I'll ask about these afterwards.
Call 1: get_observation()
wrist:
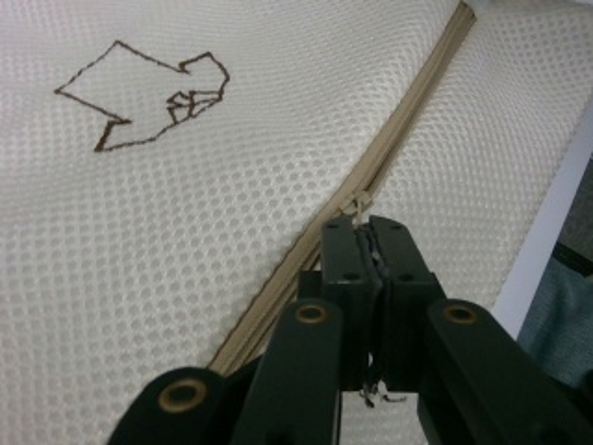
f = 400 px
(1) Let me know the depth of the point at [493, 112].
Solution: It's about 164 mm away.
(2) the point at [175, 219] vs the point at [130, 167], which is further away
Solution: The point at [130, 167] is further.
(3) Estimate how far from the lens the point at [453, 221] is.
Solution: Maybe 140 mm.
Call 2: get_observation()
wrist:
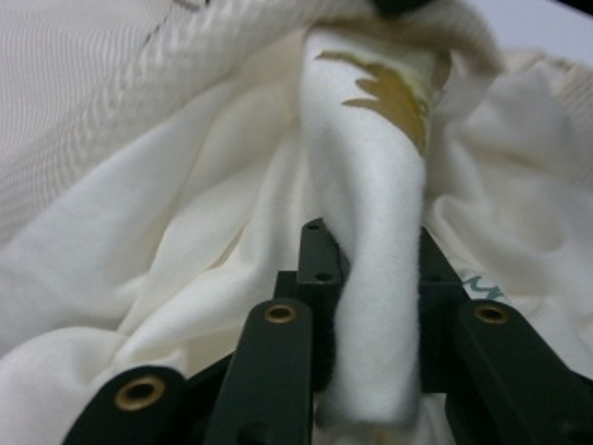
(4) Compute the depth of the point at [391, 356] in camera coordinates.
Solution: Roughly 68 mm from the viewpoint.
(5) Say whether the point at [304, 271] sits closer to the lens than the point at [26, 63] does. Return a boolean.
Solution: True
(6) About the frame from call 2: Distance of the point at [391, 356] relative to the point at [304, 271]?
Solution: About 22 mm, straight-line.
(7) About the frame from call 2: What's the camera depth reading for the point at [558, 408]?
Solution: The point at [558, 408] sits about 45 mm away.
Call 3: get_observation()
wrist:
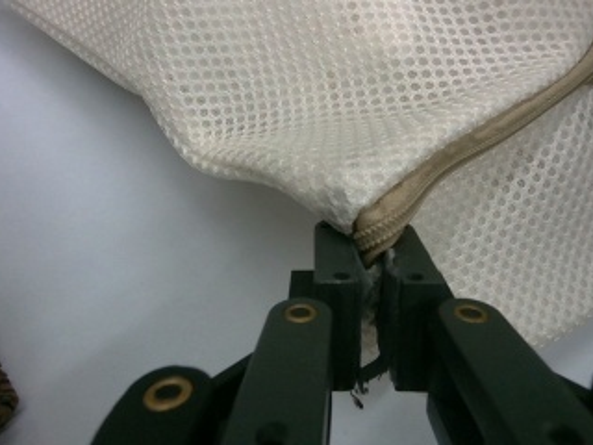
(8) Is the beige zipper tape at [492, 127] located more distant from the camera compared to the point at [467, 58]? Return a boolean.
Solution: False
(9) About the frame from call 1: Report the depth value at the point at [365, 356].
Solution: That's 77 mm.
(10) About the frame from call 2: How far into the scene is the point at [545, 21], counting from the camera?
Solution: Around 351 mm.
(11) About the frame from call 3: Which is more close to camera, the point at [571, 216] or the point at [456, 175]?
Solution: The point at [456, 175] is nearer the lens.
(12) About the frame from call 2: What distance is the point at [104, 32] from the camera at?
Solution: Roughly 296 mm from the viewpoint.
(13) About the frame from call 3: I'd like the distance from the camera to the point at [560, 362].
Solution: About 153 mm.
